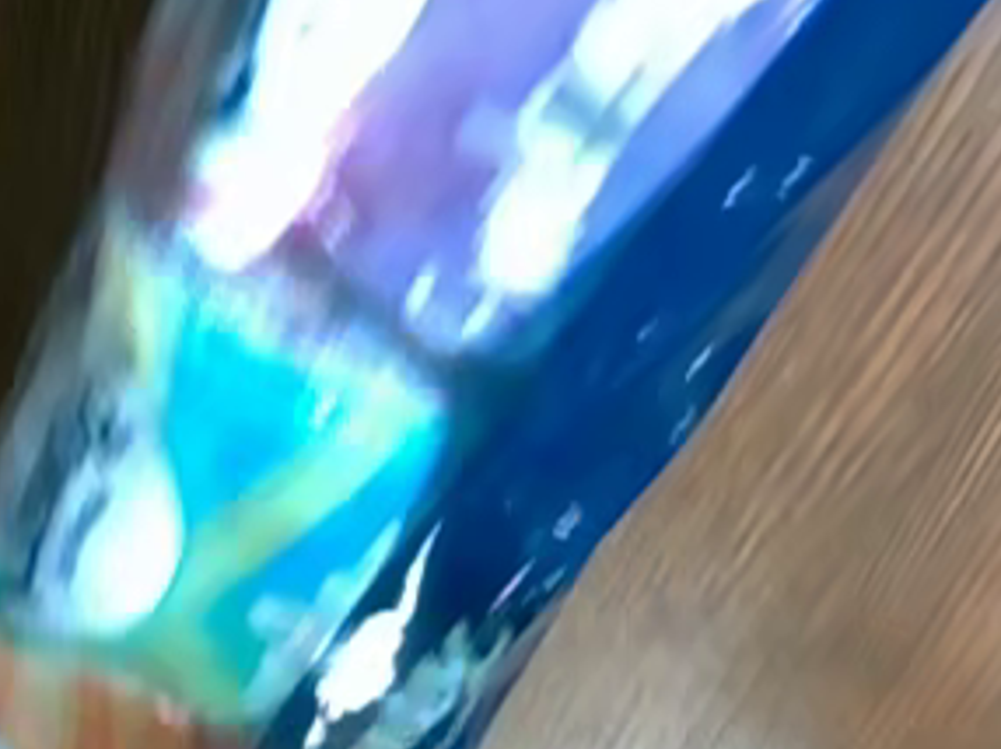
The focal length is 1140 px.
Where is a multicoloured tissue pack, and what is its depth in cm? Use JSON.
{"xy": [540, 54], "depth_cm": 8.0}
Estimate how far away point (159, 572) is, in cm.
10.6
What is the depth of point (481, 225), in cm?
8.7
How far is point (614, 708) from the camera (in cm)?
20.3
